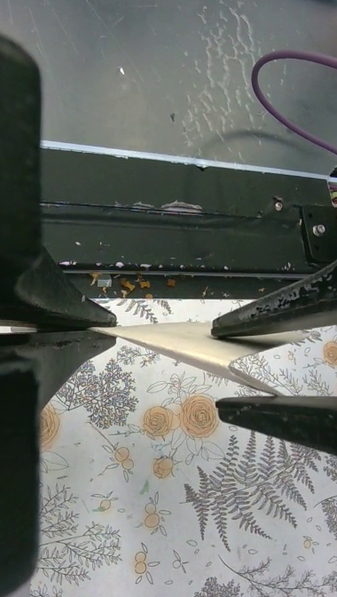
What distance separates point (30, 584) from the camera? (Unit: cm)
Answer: 26.5
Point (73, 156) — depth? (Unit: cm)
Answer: 38.8
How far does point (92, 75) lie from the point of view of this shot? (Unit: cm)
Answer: 42.6
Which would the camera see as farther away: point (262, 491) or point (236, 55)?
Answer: point (236, 55)
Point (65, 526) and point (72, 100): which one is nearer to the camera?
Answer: point (65, 526)
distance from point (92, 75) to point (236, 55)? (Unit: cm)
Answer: 19.9
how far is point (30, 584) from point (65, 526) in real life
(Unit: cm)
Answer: 4.6
